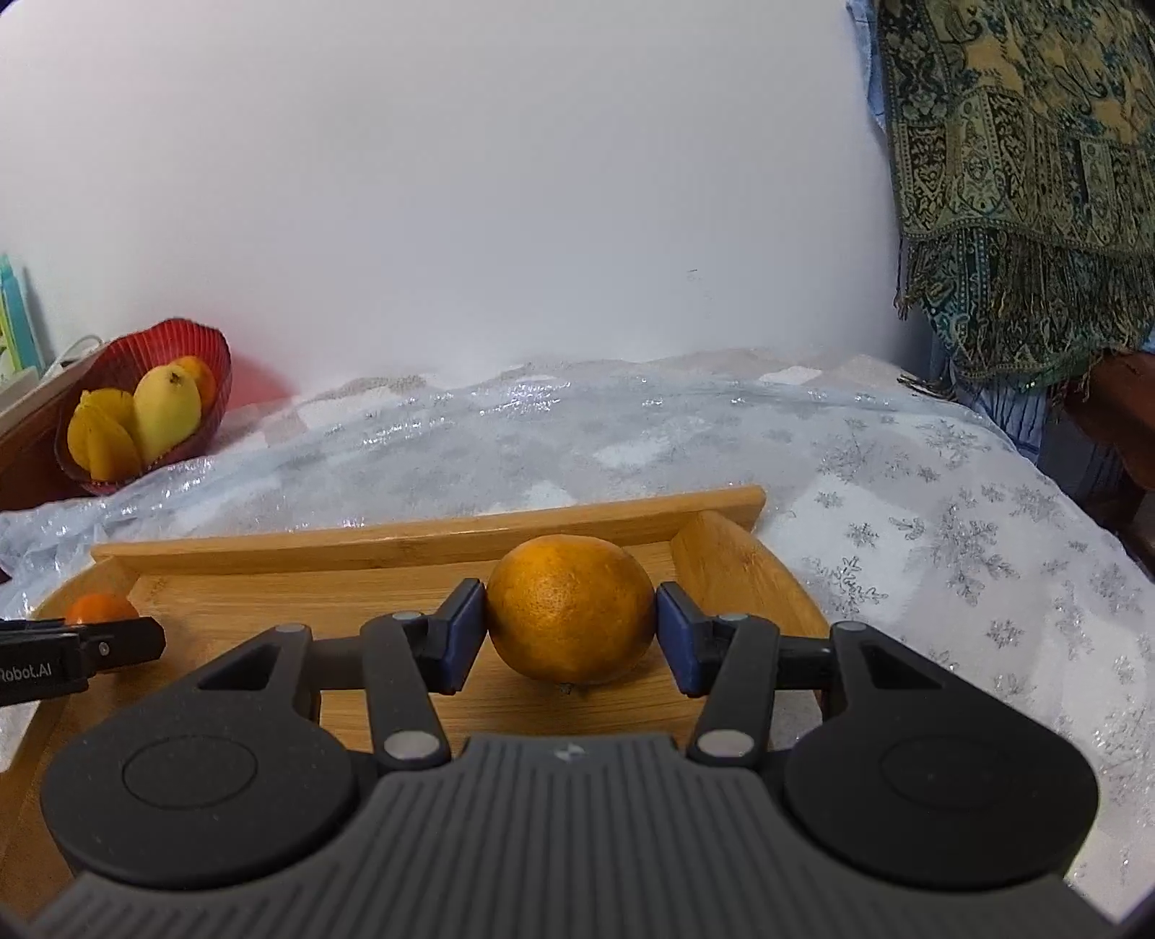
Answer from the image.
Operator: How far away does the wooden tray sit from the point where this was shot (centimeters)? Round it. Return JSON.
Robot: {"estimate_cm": 22}
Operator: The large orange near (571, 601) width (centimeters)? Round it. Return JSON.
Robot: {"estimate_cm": 4}
